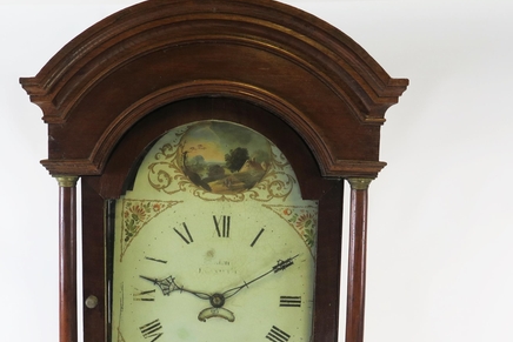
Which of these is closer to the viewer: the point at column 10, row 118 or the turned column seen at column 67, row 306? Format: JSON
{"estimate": "turned column seen at column 67, row 306"}

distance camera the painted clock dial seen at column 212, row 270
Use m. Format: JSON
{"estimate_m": 1.46}

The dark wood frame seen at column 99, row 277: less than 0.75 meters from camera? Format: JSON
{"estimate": false}

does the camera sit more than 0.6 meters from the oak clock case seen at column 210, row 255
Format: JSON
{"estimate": true}

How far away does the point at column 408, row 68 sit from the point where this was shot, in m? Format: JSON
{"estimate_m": 1.69}

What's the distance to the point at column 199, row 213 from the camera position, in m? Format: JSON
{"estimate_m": 1.45}

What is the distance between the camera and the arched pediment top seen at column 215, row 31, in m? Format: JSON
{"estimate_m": 1.38}

